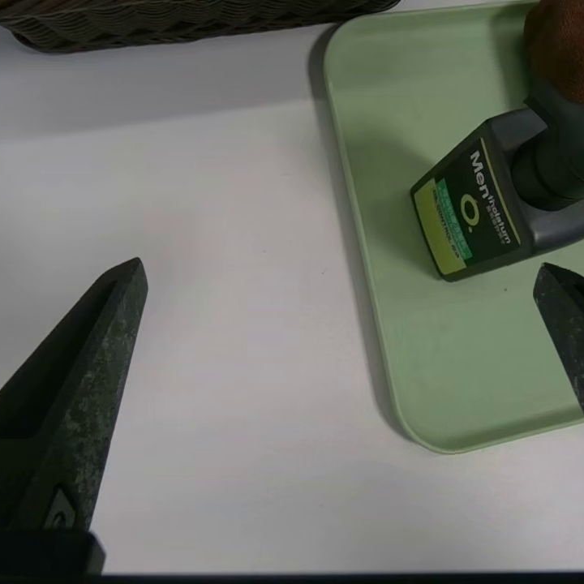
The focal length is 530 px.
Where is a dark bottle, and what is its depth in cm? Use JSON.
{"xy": [503, 197], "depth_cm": 22.5}
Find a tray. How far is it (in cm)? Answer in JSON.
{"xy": [423, 67], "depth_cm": 33.5}
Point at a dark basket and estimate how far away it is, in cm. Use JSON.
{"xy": [59, 25], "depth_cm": 25.9}
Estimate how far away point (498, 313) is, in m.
0.320
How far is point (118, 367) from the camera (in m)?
0.104
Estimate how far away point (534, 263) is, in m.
0.327
